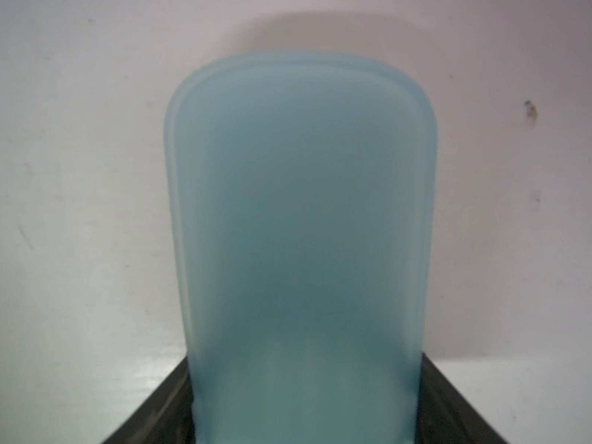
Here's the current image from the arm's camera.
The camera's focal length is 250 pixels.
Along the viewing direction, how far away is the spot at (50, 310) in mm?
~90 mm.
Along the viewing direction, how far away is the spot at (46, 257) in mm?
~87 mm.
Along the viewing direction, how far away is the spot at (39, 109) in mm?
~80 mm.
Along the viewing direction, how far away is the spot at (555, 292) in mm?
~95 mm.
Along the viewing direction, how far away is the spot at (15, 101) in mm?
~79 mm.
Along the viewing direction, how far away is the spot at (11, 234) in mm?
~86 mm.
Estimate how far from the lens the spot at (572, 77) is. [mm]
~83 mm.
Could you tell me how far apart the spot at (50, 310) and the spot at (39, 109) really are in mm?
~65 mm.
